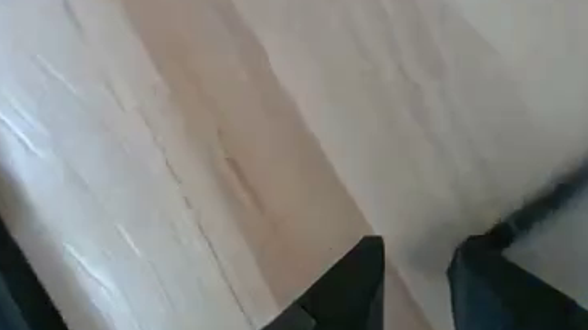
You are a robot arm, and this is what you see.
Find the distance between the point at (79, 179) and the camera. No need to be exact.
6 in
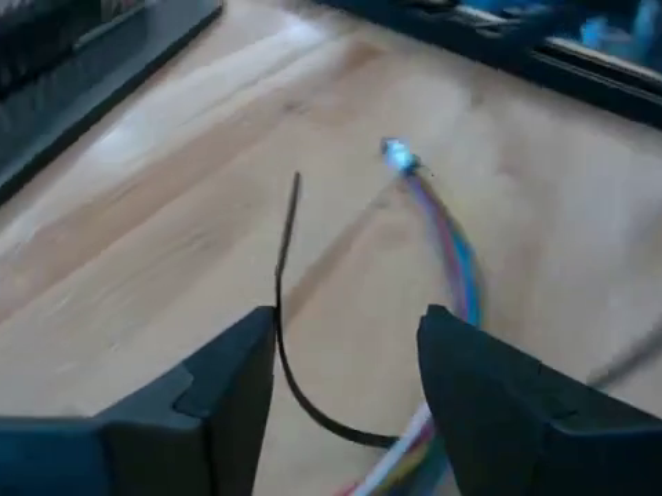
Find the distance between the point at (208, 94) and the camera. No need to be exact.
12 in
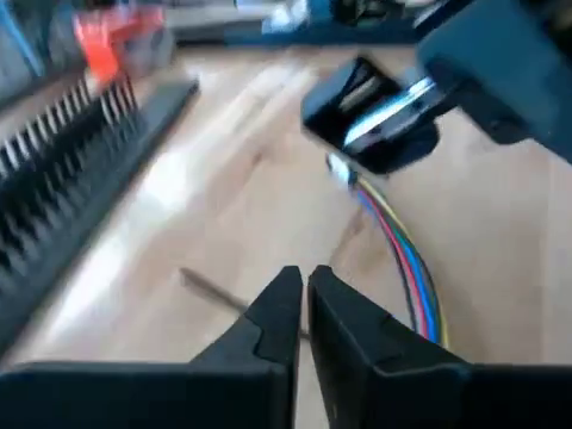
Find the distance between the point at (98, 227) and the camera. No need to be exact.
11 in
